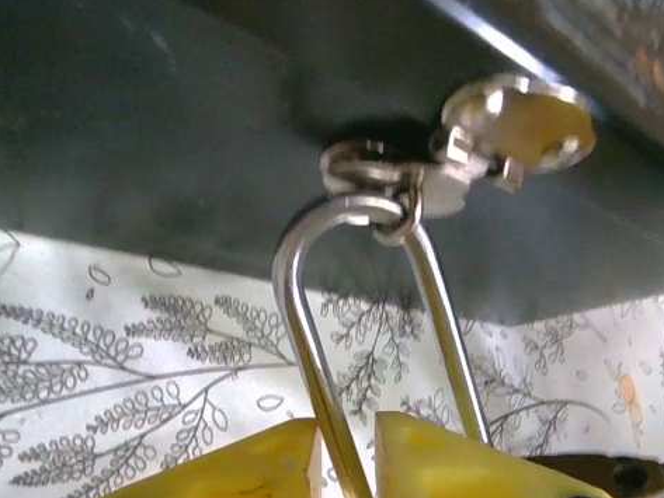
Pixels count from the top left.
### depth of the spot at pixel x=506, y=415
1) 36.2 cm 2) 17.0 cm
2) 17.0 cm

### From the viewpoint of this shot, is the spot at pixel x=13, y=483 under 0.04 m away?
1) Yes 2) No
2) No

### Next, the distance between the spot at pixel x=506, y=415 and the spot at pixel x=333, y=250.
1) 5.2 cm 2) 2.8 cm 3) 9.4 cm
3) 9.4 cm

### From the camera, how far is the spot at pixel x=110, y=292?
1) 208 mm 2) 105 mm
2) 105 mm

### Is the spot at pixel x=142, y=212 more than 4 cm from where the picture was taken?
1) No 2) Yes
2) Yes

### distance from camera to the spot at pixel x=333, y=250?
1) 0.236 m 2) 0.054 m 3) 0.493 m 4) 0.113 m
4) 0.113 m

